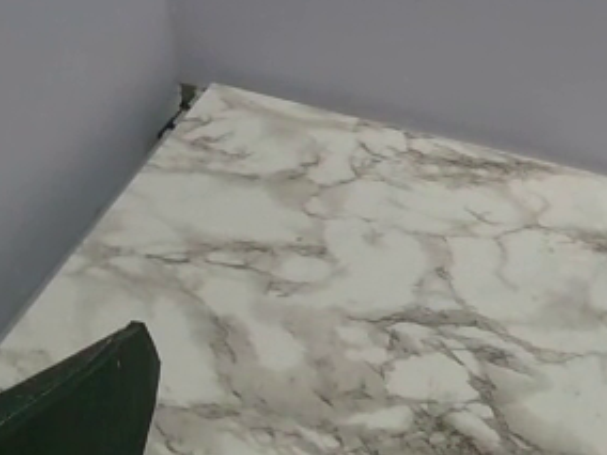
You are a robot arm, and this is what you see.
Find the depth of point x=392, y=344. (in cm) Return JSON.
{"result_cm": 55.2}

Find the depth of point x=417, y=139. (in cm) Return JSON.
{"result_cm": 71.4}

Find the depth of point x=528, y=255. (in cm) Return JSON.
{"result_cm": 61.4}

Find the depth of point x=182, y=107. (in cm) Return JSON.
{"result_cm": 79.5}

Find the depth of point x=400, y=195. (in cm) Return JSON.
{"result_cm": 66.2}

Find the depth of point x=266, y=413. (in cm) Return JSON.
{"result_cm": 51.5}

